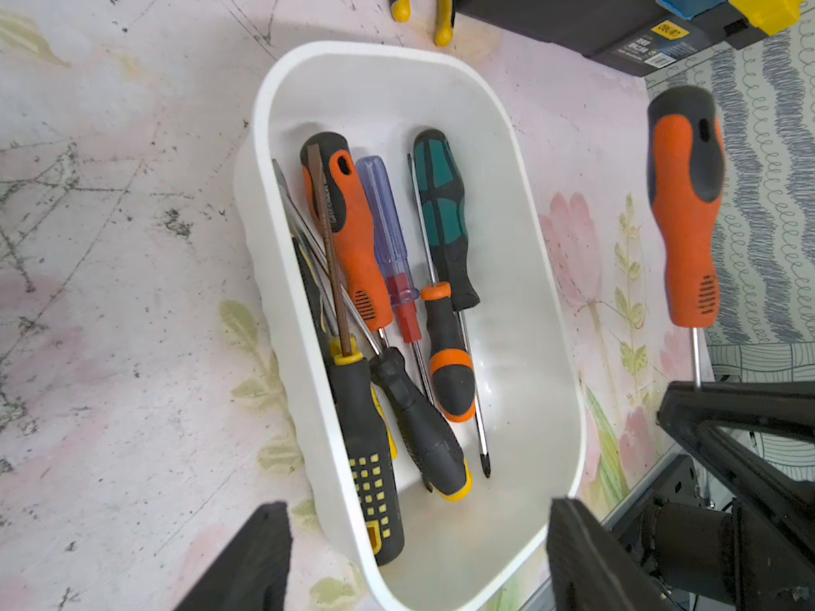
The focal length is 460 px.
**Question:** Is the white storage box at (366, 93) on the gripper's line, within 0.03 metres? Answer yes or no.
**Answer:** No

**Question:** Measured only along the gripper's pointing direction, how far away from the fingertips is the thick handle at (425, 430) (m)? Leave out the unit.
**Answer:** 0.121

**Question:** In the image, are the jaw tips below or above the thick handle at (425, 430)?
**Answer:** Below

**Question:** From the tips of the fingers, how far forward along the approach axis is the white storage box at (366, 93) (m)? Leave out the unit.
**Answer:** 0.207

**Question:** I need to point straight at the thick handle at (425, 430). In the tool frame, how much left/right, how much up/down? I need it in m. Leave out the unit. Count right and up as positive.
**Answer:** [0.003, -0.096]

